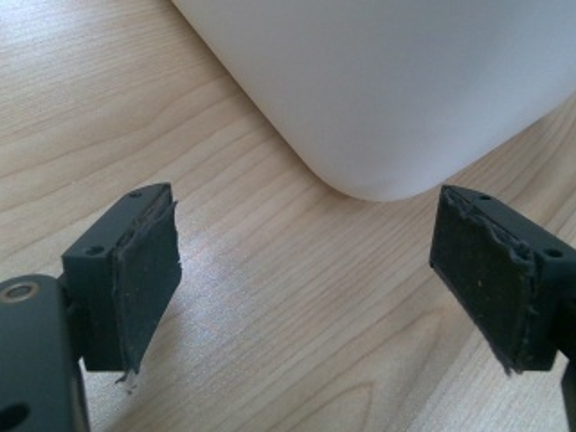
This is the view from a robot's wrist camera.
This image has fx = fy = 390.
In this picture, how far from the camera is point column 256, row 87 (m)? roughly 0.149 metres
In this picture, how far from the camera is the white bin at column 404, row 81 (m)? roughly 0.101 metres
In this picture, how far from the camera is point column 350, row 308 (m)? roughly 0.134 metres
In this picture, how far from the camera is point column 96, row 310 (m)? roughly 0.071 metres
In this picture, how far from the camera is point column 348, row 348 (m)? roughly 0.128 metres
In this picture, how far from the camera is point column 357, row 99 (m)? roughly 0.113 metres
